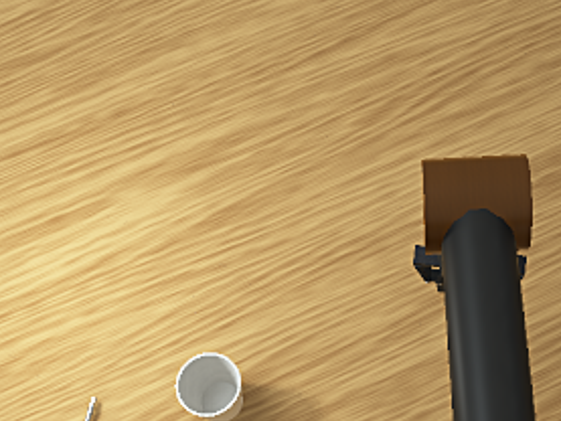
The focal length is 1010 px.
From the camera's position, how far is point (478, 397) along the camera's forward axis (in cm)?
77.7

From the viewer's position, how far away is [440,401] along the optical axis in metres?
1.292

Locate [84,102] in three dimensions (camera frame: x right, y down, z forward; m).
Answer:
(-0.293, -0.158, 1.565)

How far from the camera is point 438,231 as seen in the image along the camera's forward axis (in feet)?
2.907

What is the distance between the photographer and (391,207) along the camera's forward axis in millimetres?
1421

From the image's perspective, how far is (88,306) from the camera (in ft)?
4.659

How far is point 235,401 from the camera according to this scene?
1254 mm

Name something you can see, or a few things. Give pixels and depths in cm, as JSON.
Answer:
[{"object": "cup", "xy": [209, 387], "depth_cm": 134.0}]

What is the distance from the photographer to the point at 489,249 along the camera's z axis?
0.850 metres

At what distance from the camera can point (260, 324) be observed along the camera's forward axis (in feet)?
4.505

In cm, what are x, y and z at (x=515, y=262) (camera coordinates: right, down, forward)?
(20.2, 4.5, 85.9)
